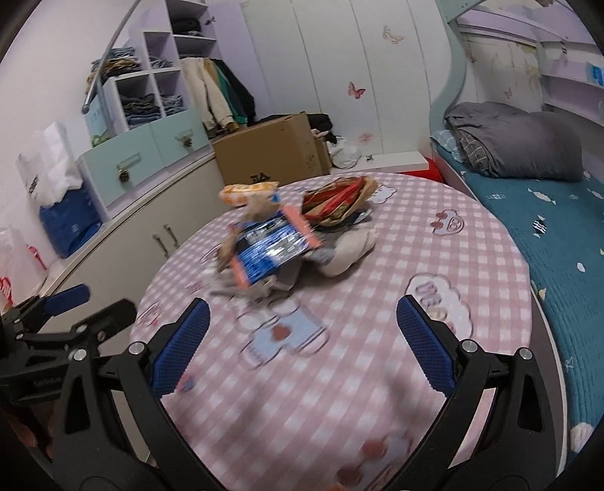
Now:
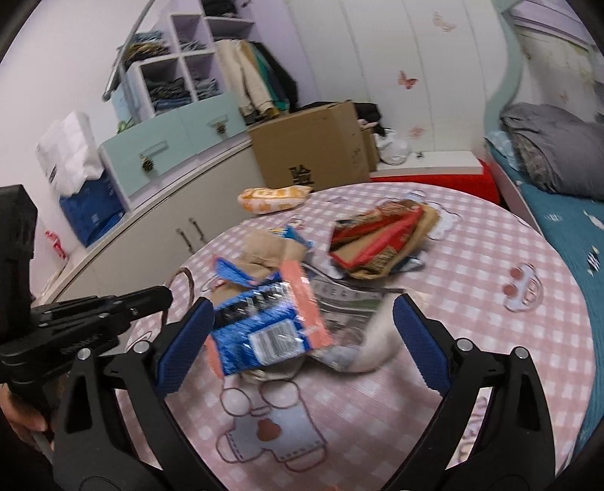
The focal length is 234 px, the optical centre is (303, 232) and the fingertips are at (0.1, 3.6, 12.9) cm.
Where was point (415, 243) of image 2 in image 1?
[363, 200]
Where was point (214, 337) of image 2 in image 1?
[241, 258]
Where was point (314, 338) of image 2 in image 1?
[308, 242]
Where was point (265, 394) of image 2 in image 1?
[272, 308]
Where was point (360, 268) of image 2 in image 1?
[326, 217]
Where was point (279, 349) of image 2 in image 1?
[288, 252]
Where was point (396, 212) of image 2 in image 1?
[347, 183]
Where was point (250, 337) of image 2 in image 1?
[266, 250]
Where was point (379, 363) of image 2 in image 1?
[350, 265]
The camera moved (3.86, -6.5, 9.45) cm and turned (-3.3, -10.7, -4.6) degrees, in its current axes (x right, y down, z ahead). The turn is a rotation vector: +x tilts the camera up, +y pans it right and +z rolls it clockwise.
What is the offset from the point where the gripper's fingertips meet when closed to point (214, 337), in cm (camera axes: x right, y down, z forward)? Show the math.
Match in image 1: (241, 258)
Lens distortion: too large to triangulate
Depth ≈ 14.4 cm
Right of the camera ≈ -6.2 cm
Down from the camera ≈ 7.4 cm
Offset = (right, down, depth) - fingertips = (-6.2, 7.4, 14.4) - (0.1, 3.6, 12.9) = (-6.3, 3.8, 1.5) cm
Between the fingers? no
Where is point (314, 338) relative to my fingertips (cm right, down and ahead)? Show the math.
Match in image 1: (308, 242)
Lens distortion: too large to triangulate
Depth ≈ 13.0 cm
Right of the camera ≈ 0.6 cm
Down from the camera ≈ 6.3 cm
Offset = (right, down, depth) - fingertips = (0.6, 6.3, 13.0) - (0.1, 3.6, 12.9) = (0.5, 2.7, 0.1) cm
Between the fingers? no
